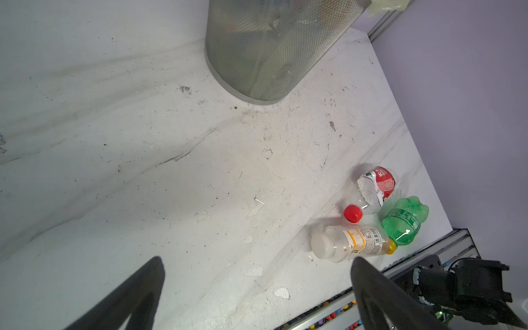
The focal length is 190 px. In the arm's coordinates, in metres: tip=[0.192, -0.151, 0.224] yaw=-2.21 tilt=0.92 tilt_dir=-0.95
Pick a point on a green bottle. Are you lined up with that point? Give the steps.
Green bottle: pixel (402, 221)
Spot straight below the gripper: (203, 254)
Offset right in the picture ≈ 0.393 m
Offset up in the picture ≈ 0.049 m
Picture right, in the arm's axes = (cos(yaw), sin(yaw)) = (cos(-2.21), sin(-2.21)) = (-0.597, -0.803)
Picture up, in the arm's axes = (-sin(yaw), cos(yaw)) = (0.803, -0.597)
Move = offset right × picture right + offset up × picture up = 0.393 × (-0.597, -0.803) + 0.049 × (0.803, -0.597) = (-0.195, -0.345) m
Target = tip + move = (0.192, -0.151) + (-0.195, -0.345) = (-0.003, -0.496) m
Length of the move = √((-0.195)² + (-0.345)²) = 0.396 m
Lined up (within 0.02 m)? 0.396 ≥ 0.02, so no
